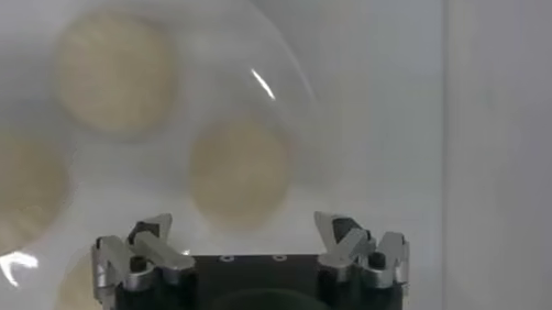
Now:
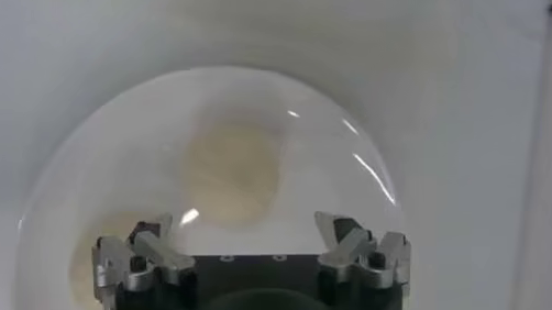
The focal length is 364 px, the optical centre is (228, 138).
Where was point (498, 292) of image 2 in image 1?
[428, 189]
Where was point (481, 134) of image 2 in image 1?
[391, 27]
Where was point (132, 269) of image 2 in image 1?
on the gripper
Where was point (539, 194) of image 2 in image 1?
[453, 84]
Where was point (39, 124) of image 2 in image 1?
out of view
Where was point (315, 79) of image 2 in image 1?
out of view
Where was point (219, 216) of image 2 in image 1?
[112, 128]
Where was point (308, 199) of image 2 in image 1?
[215, 102]
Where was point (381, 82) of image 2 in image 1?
out of view
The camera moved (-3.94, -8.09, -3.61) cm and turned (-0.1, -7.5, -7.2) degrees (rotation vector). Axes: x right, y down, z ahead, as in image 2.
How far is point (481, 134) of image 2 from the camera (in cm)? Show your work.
Match in image 1: (391, 27)
Lens distortion: small
With the camera's turn undone = (391, 27) rotated by (0.1, 7.5, 7.2) degrees = (466, 44)
Shift in y = 44 - 134 = -90 px
Pixels from centre = 44 - 138 = -94 px
Depth = (focal length · move down - pixels from centre · move ahead) / shift = (364 · (-8.09) - (-94) · (-3.61)) / (-90) = (-2944.76 - 339.34) / (-90) = -3284.1 / (-90) = 36.5 cm
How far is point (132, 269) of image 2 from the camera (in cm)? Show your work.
Match in image 1: it moves with the camera, so can't triangulate
Depth ≈ 15.3 cm
